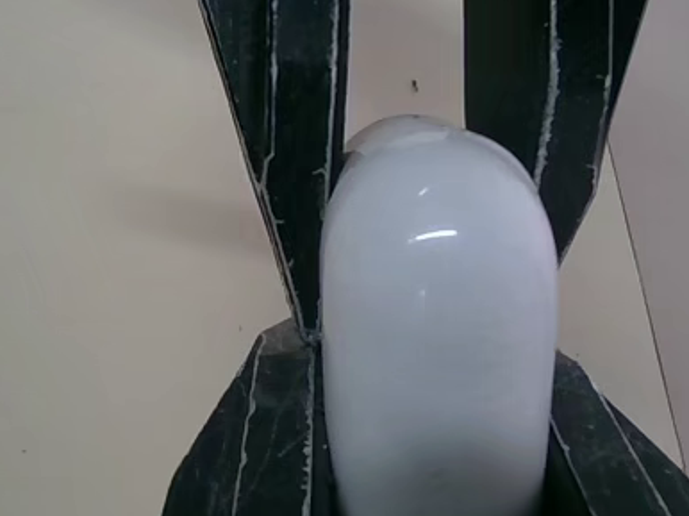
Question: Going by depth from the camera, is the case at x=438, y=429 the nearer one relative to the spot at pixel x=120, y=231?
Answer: Yes

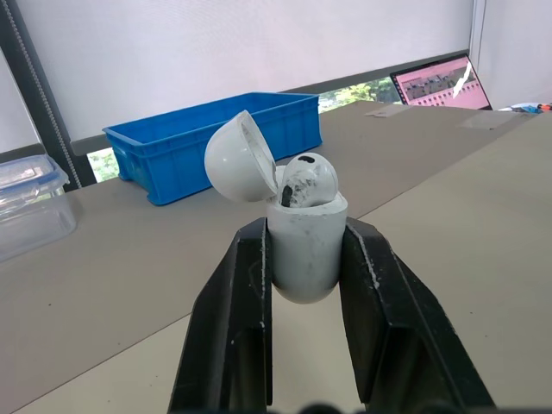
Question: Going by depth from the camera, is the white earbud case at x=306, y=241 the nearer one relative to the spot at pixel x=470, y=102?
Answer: Yes

